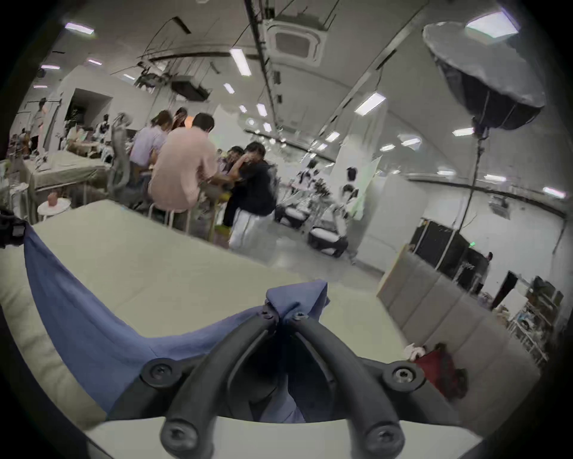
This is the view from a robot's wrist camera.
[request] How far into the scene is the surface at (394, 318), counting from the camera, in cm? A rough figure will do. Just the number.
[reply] 73
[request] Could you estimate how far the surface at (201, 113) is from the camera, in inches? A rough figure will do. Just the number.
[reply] 44
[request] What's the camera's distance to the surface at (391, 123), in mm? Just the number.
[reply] 5036
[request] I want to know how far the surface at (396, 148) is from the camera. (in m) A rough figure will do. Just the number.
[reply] 5.98
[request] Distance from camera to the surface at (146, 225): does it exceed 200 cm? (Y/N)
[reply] N
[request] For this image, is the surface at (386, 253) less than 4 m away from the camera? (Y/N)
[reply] Y
